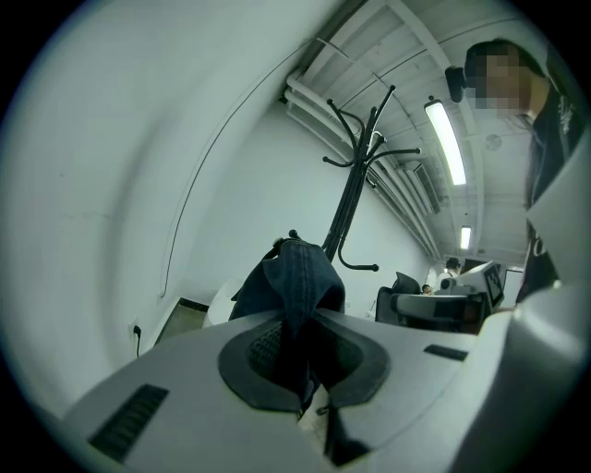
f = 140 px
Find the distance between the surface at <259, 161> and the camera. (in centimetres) 140.6
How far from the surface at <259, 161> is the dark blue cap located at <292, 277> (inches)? 64.0
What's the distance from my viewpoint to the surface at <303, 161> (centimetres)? 161.7
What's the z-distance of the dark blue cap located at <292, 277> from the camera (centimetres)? 10.1
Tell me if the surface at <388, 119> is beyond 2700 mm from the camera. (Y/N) N.
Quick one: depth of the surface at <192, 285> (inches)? 48.4
